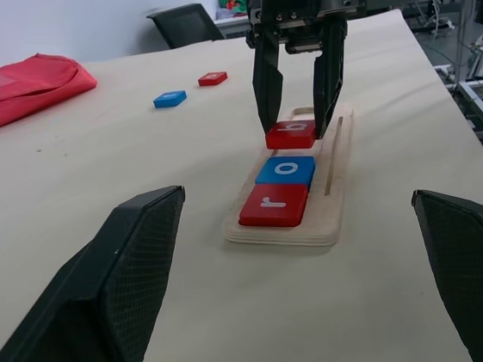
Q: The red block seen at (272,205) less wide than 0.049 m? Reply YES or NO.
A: YES.
